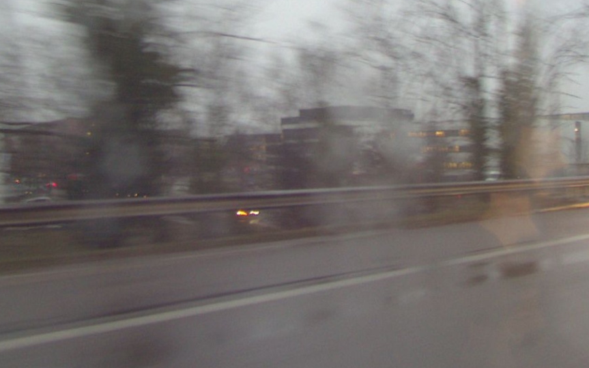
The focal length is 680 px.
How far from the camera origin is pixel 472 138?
2387 centimetres

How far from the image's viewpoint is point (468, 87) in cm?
2438

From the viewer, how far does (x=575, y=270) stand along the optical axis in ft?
28.7

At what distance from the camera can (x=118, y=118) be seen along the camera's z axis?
15.4 metres

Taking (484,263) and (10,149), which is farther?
(10,149)

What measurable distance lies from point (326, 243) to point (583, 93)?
19.9 metres

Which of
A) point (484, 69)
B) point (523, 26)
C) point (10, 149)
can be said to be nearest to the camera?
point (10, 149)

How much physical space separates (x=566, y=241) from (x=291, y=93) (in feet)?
66.1

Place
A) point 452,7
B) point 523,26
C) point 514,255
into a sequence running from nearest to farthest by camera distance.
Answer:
point 514,255 < point 452,7 < point 523,26

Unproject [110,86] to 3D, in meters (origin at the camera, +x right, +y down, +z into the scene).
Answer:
(-4.24, -2.15, 15.22)

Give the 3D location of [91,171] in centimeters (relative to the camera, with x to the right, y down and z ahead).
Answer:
(-523, -32, 1707)

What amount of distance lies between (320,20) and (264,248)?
12.8 meters

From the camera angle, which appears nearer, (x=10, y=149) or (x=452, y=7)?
(x=10, y=149)

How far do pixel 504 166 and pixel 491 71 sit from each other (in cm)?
348

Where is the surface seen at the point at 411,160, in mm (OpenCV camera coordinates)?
(4070, -796, 24226)

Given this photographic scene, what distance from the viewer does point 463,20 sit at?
2635 cm

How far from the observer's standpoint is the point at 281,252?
1020 cm

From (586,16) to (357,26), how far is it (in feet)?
26.4

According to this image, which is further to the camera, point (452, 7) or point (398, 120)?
point (398, 120)

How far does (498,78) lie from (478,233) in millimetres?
14588

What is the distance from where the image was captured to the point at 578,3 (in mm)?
22337

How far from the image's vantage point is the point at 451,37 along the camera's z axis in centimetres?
2430

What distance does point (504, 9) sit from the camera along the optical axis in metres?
25.9
